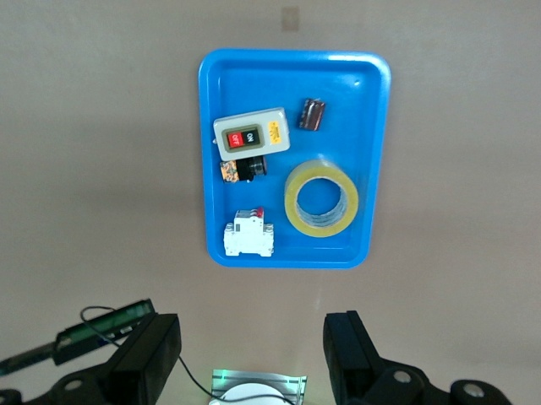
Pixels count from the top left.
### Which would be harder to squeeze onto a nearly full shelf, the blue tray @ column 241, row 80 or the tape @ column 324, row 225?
the blue tray

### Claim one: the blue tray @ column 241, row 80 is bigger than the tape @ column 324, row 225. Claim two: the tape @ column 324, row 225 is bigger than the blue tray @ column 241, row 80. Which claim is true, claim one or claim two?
claim one

